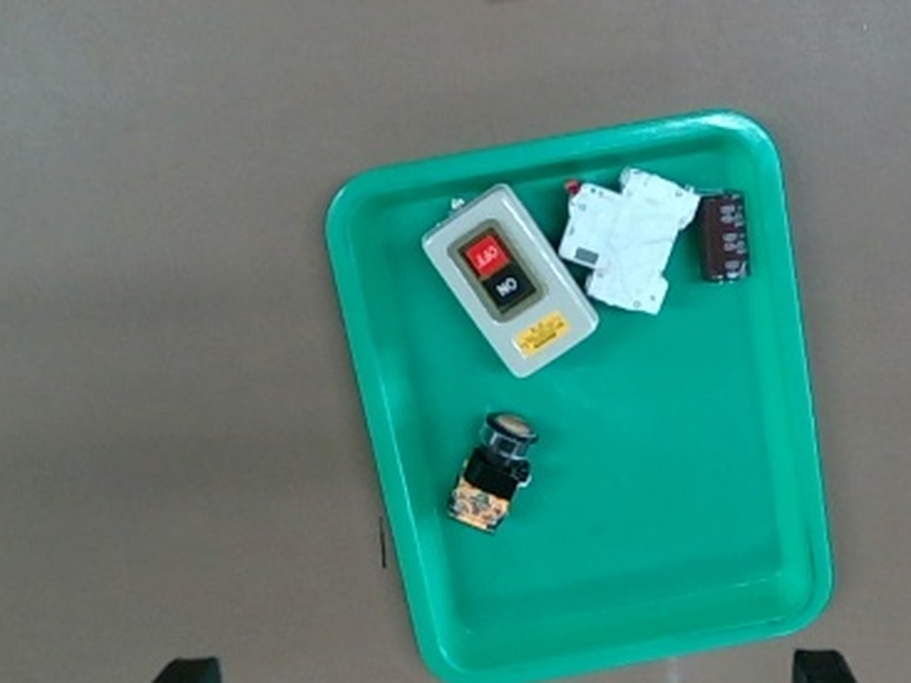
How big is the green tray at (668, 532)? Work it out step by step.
Real size ≈ 33.6 cm
Edge pixels: (542, 141), (637, 661)
Size in the image = √((637 - 542)² + (661 - 141)²) = 529 px
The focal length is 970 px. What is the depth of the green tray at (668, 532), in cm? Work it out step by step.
Depth = focal length · real size / size in the image = 970 · 33.6 / 529 = 61.6 cm
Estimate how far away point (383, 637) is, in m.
0.630
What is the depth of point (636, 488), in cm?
61.6
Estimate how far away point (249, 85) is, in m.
0.560
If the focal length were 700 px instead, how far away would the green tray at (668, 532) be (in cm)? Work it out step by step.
Depth = focal length · real size / size in the image = 700 · 33.6 / 529 = 44.5 cm
